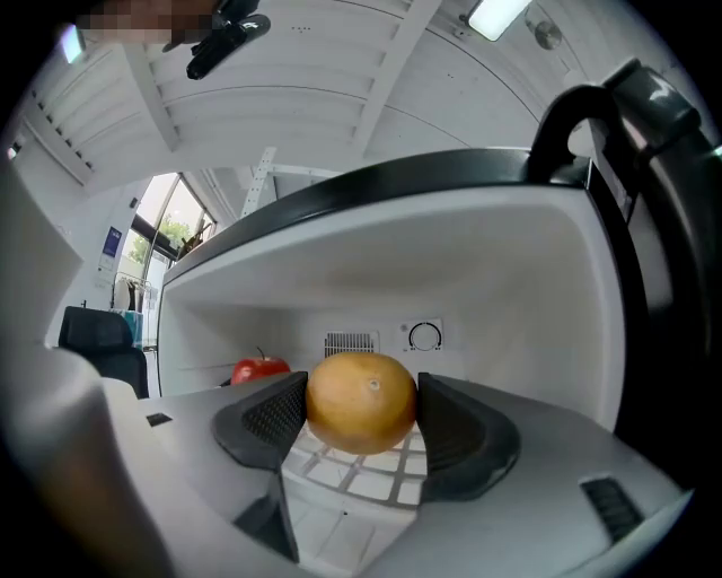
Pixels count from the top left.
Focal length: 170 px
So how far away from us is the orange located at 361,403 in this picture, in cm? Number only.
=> 6.8
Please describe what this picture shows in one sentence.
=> A gripper with dark fingers holds a yellowish-orange, rounded fruit in front of an open, white-lined compartment, with a red apple visible behind it to the left.
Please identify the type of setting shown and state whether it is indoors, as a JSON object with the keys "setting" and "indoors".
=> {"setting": "room with a white ceiling and windows", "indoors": true}
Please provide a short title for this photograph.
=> Gripper Holding a Round Fruit
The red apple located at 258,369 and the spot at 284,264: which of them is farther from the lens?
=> red apple located at 258,369
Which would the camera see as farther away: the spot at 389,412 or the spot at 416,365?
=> spot at 416,365
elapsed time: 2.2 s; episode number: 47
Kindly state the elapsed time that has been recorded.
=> 2.2 s
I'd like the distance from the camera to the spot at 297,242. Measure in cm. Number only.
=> 6.9
